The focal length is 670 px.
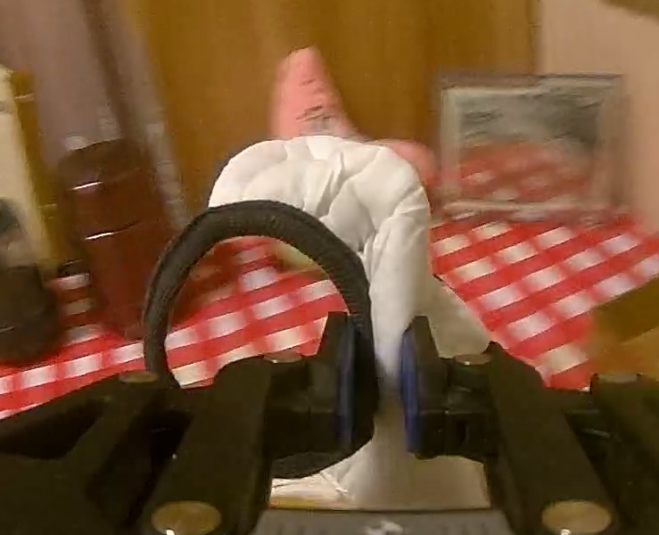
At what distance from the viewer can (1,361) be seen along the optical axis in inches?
26.63

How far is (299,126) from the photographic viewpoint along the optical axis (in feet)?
2.394

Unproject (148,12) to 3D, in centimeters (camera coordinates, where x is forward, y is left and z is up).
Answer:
(67.4, 20.3, 27.2)

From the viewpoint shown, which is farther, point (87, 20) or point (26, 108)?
point (87, 20)

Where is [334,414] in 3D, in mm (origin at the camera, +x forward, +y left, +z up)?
(101, -1, -23)

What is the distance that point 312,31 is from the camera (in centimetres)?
74.1

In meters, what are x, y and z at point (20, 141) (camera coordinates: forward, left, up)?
(1.086, 0.557, 0.207)

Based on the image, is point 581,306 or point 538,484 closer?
point 538,484

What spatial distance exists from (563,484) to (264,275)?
70.2cm

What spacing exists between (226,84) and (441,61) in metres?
0.278

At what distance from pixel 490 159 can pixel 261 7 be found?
0.315 meters

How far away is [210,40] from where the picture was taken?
711 mm

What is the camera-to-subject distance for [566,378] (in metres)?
0.563

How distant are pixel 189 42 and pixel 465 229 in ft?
1.266

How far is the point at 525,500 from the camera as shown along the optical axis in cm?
6.6

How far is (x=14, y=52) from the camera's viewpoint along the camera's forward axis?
1403mm

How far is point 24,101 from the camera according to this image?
1.058m

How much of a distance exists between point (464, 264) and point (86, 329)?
1.413 feet

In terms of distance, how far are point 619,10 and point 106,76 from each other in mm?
1208

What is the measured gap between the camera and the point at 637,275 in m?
0.654

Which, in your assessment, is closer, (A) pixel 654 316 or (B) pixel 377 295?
(B) pixel 377 295

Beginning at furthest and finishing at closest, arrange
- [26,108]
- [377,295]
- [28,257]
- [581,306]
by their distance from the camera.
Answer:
[26,108], [28,257], [581,306], [377,295]

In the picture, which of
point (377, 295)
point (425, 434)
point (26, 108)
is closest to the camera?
point (425, 434)
